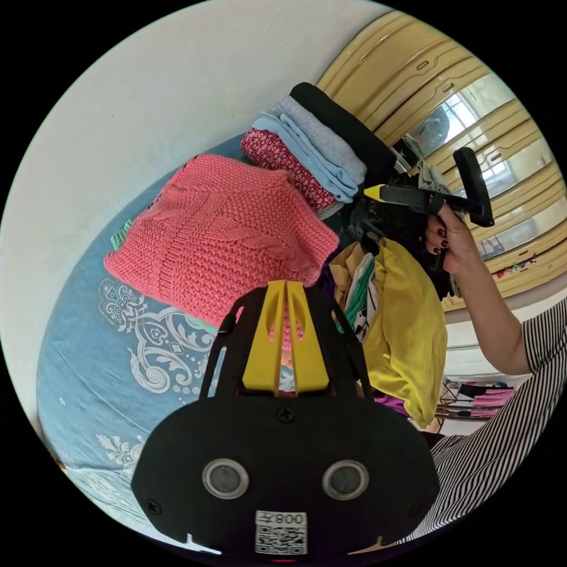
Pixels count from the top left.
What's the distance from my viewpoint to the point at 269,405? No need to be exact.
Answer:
5 cm
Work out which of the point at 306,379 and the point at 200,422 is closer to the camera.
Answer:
the point at 200,422
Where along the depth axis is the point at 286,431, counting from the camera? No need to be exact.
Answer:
4 cm
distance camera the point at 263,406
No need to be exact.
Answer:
5 cm
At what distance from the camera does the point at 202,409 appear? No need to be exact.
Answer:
5 cm
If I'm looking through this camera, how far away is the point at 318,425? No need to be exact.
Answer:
4 cm
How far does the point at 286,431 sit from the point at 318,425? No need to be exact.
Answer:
1 cm
